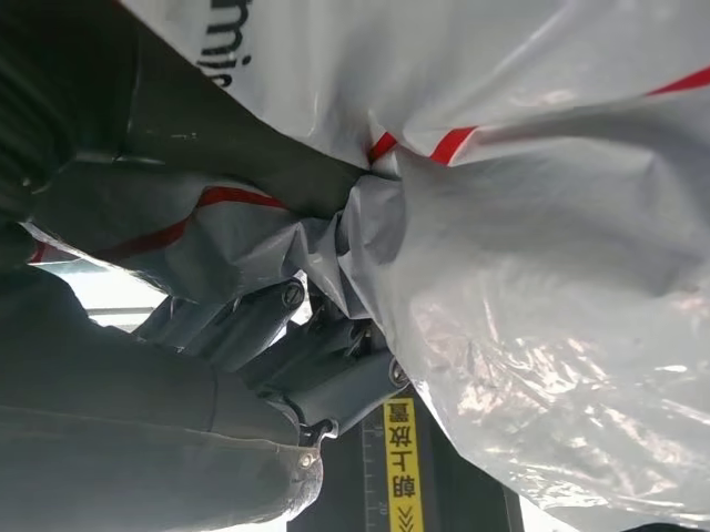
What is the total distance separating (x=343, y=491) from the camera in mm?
300

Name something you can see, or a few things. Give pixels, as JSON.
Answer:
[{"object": "package", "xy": [587, 278]}]

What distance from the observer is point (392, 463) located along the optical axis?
307mm

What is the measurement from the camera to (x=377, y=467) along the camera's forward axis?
30.6 centimetres

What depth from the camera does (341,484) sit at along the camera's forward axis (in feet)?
0.988

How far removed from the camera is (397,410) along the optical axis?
32.0 cm
